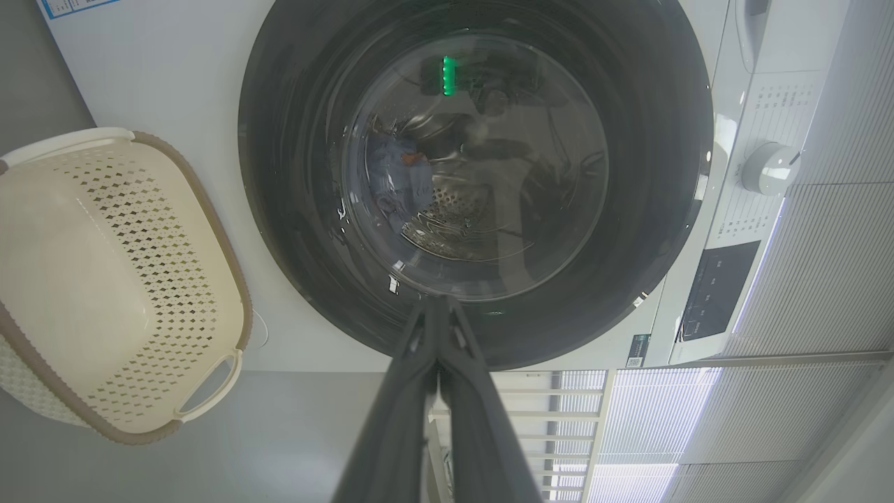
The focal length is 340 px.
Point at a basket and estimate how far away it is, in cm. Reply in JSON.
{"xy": [126, 306], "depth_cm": 42.0}
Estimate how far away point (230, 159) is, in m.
0.380
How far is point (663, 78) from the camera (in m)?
0.279
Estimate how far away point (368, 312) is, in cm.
41.2
